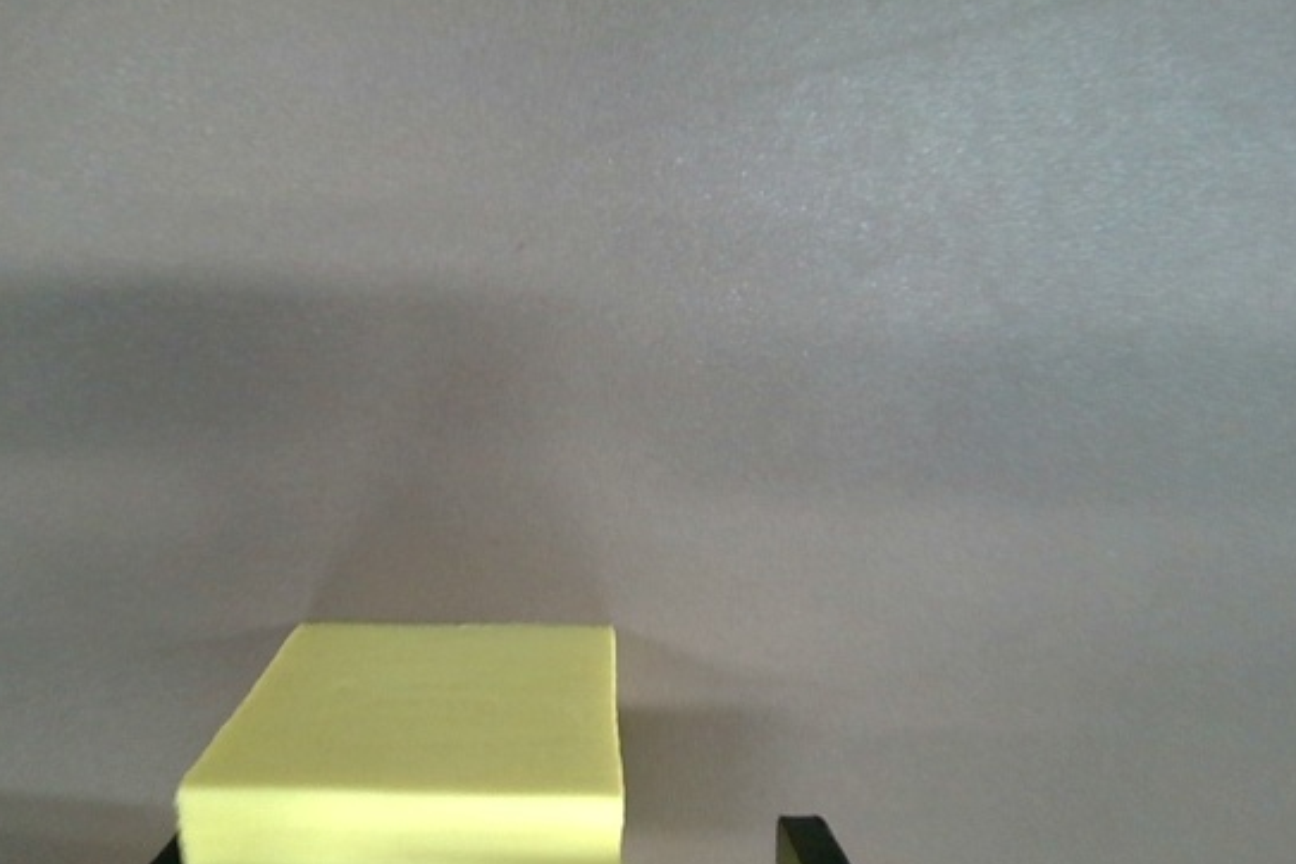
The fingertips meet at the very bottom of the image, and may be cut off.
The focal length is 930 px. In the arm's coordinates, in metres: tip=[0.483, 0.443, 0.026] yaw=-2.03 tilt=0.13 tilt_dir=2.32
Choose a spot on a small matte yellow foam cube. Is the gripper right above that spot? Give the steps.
Small matte yellow foam cube: at (404, 812)
Going straight down, the gripper lands at: (506, 836)
Gap right in the picture ~ -0.009 m
Gap up in the picture ~ 0.028 m
Picture right, in the arm's axes = (cos(yaw), sin(yaw)) = (cos(-2.03), sin(-2.03)) = (-0.443, -0.896)
Picture up, in the arm's axes = (-sin(yaw), cos(yaw)) = (0.896, -0.443)
Move = gap right * picture right + gap up * picture up = -0.009 * (-0.443, -0.896) + 0.028 * (0.896, -0.443) = (0.029, -0.004) m
Goal = tip + move = (0.483, 0.443) + (0.029, -0.004) = (0.512, 0.439) m
Distance to move = sqrt(0.029**2 + (-0.004)**2) = 0.029 m
Lined up (within 0.02 m)? 0.029 >= 0.02, so no
